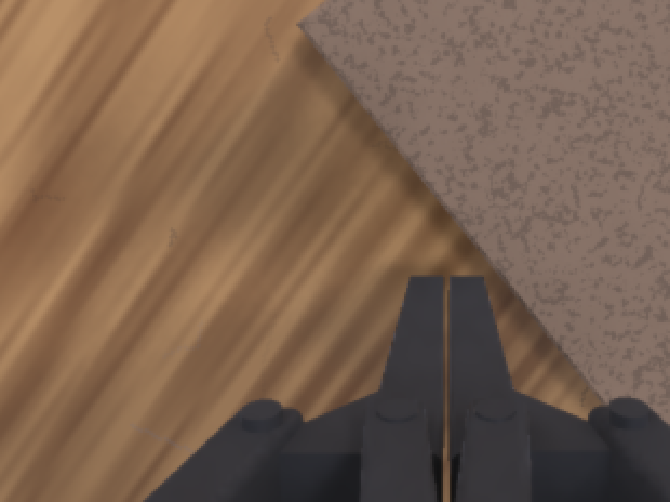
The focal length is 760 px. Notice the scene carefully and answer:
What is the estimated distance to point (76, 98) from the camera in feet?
0.528

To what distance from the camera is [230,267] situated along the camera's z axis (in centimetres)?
16.6

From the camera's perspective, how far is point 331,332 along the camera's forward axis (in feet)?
0.548

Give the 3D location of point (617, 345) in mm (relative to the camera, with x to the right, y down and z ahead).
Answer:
(52, 17, 136)

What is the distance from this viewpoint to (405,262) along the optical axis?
16.1 cm

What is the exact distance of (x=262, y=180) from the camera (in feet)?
0.526

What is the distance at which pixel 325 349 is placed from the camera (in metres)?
0.168

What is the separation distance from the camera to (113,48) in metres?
0.157

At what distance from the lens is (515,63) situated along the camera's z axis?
12.6cm

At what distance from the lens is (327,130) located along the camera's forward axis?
0.156 metres
